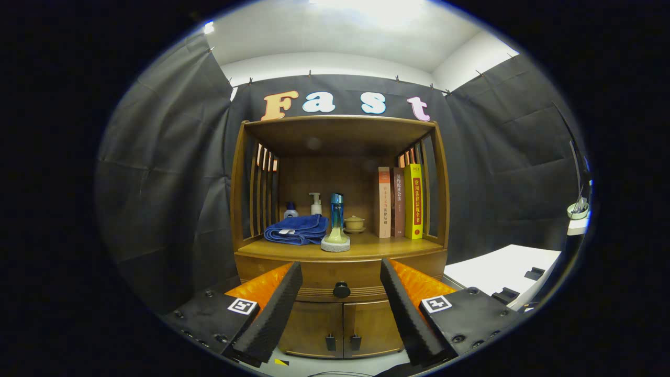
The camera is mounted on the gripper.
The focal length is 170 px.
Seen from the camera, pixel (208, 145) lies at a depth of 878 mm.
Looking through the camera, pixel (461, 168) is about 1044 mm away.
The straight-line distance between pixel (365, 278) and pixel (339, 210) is 377 mm.
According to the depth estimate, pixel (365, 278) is 371 mm from the camera.
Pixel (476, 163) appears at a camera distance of 1017 mm.
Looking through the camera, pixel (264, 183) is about 603 mm away.
